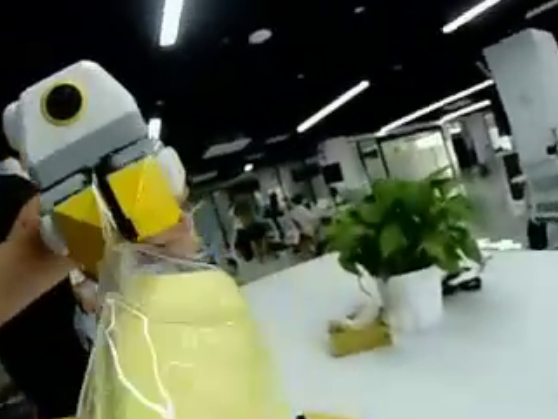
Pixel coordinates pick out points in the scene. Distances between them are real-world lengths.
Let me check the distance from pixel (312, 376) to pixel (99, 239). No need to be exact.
~64 cm
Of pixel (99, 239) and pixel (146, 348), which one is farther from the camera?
pixel (99, 239)
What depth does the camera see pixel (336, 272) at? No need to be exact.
~154 cm
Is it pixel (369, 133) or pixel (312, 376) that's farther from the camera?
pixel (369, 133)
